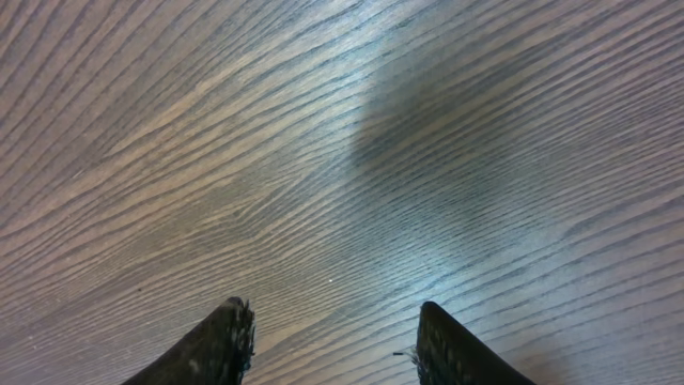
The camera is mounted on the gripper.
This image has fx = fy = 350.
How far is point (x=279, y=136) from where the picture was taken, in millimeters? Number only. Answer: 195
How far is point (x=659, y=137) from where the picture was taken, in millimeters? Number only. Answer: 162
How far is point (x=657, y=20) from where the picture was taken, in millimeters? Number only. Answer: 146
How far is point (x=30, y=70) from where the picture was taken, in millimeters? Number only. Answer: 208
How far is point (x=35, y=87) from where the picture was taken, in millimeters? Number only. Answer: 211
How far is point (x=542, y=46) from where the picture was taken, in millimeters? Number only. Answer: 157
